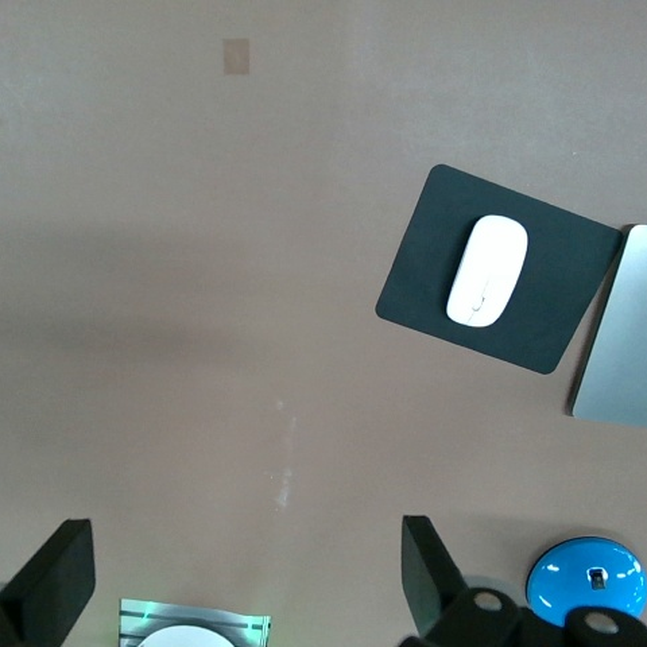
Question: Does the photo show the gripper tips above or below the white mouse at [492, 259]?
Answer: In the photo, the gripper tips are below the white mouse at [492, 259].

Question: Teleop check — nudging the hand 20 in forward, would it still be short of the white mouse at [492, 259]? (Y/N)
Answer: N

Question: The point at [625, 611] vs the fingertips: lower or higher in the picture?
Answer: In the picture, the point at [625, 611] appears lower than the fingertips.

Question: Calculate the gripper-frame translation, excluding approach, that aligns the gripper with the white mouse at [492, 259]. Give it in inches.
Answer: Move 8.3 in to the right and 3.9 in up.

